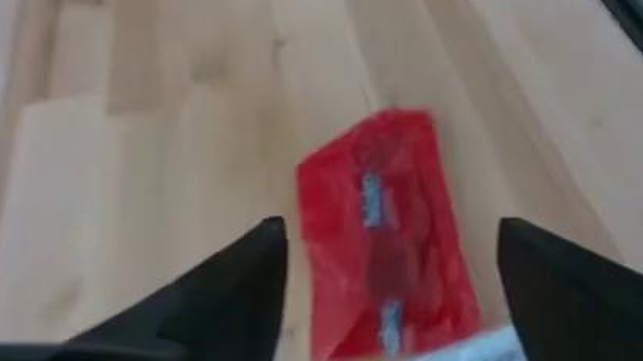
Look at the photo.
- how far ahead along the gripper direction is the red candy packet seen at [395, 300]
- About 0.060 m.
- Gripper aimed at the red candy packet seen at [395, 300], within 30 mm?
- no
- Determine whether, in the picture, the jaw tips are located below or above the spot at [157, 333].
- Above.
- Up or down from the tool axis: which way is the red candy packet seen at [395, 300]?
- Down.
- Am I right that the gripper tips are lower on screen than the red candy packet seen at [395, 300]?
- No.
